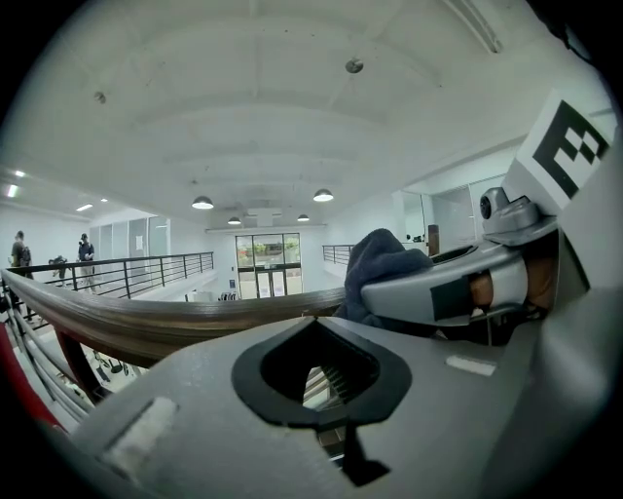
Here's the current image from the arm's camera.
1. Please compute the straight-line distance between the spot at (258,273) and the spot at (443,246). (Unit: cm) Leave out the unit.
799.9
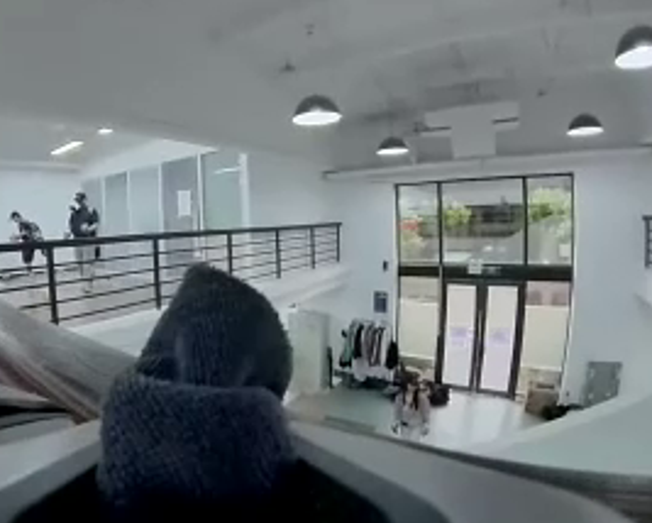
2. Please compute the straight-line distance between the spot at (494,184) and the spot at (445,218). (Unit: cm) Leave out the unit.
115.6
